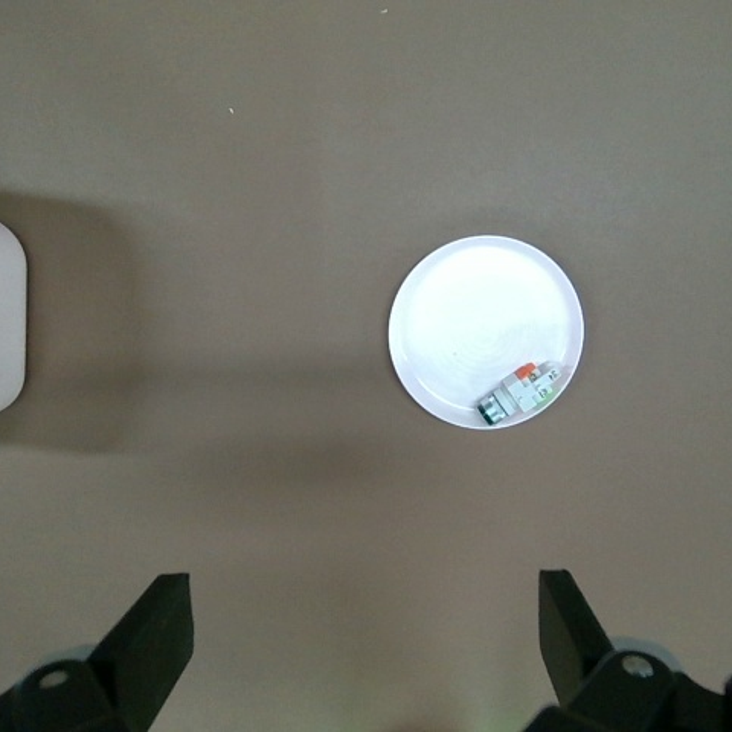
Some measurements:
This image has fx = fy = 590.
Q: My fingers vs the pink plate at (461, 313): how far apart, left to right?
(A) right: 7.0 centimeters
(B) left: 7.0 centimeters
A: A
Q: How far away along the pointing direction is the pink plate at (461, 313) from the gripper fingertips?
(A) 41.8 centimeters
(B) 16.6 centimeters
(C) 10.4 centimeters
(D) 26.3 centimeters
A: A
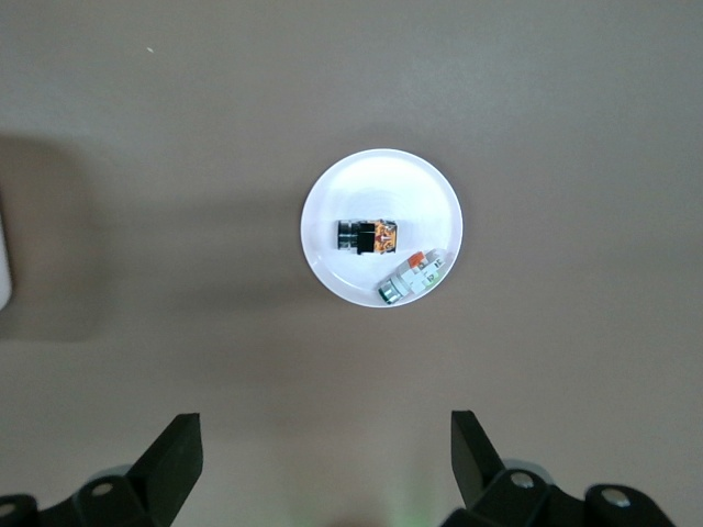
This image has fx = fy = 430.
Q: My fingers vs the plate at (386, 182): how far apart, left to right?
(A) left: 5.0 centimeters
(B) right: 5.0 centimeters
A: B
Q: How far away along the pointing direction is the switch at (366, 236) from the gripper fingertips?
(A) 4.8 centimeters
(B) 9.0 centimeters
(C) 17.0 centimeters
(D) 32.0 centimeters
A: D
